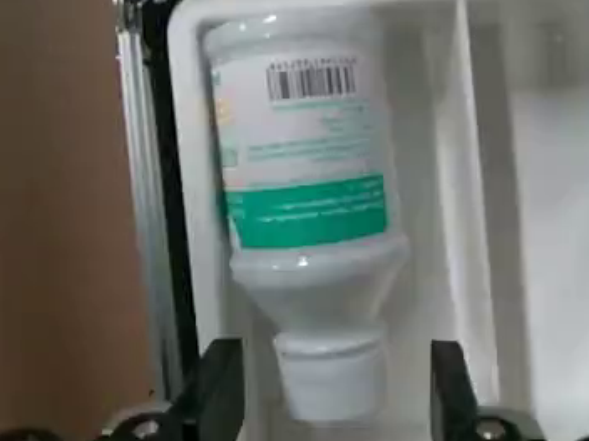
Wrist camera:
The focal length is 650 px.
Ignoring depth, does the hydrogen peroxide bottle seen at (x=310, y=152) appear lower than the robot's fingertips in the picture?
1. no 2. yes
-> 1. no
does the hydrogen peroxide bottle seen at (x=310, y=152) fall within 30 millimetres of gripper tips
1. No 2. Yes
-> 1. No
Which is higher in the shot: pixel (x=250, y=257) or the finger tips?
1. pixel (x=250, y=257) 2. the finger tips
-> 1. pixel (x=250, y=257)
